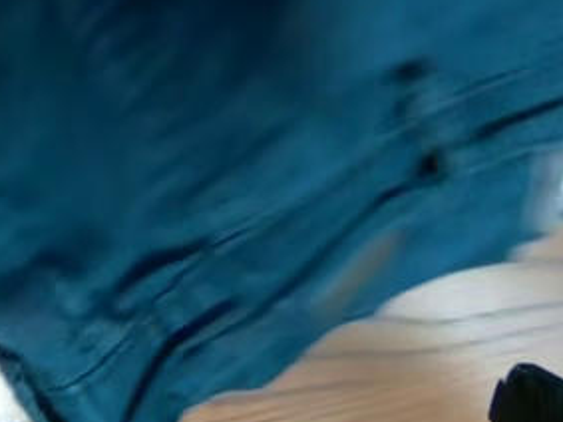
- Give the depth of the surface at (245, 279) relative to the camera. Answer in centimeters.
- About 17.3 centimeters.
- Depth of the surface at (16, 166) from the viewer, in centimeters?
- About 12.3 centimeters.
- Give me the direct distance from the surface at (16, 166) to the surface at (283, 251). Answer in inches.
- About 3.1 inches.
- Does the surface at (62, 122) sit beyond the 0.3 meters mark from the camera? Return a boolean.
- False
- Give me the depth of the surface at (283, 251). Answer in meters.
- About 0.178 meters.
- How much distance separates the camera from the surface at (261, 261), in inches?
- About 6.8 inches.
